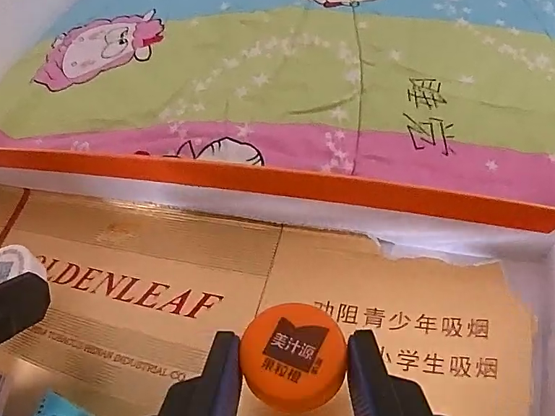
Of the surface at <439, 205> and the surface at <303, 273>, the surface at <439, 205> is higher.
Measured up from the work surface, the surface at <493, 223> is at two centimetres.
